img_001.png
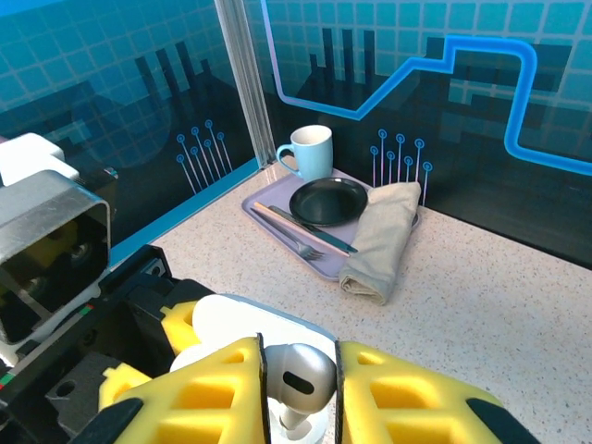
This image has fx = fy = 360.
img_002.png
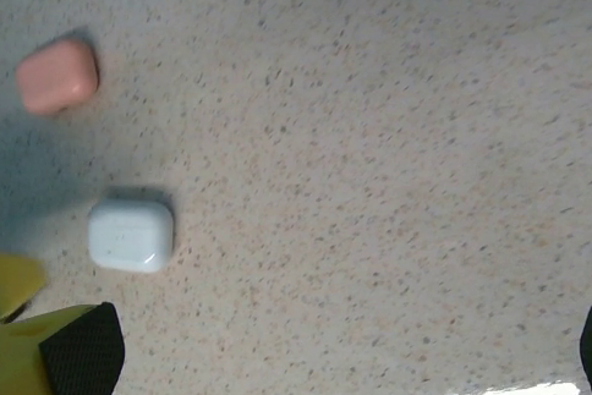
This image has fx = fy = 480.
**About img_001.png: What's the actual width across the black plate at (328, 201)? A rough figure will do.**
15 cm

